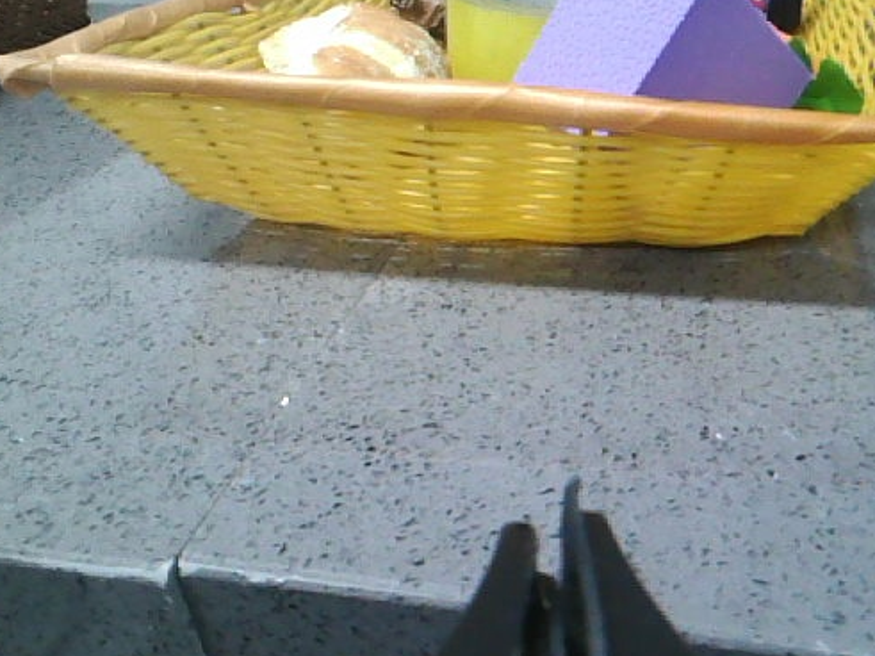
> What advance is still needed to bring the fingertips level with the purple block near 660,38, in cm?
Roughly 17.1 cm.
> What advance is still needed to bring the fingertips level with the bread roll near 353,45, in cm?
Roughly 24.8 cm.
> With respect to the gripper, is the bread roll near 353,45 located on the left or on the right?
Left.
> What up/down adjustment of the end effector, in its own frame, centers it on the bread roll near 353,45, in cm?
6.1 cm up.
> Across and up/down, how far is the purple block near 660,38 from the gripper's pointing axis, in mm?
30 mm to the right, then 65 mm up.
